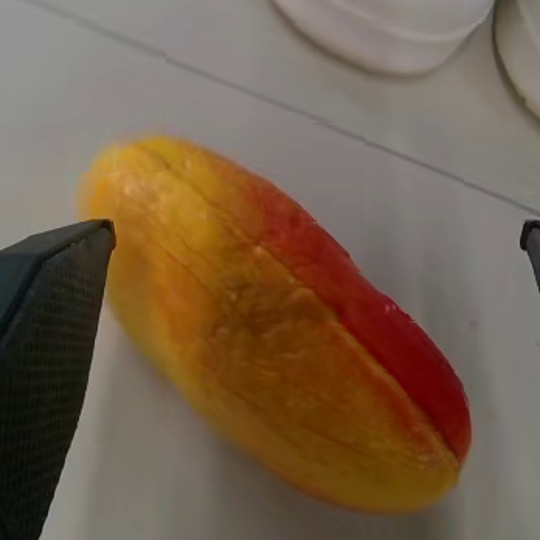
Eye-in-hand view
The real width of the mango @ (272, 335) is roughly 4.5cm.
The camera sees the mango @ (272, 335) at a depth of 11.5cm.
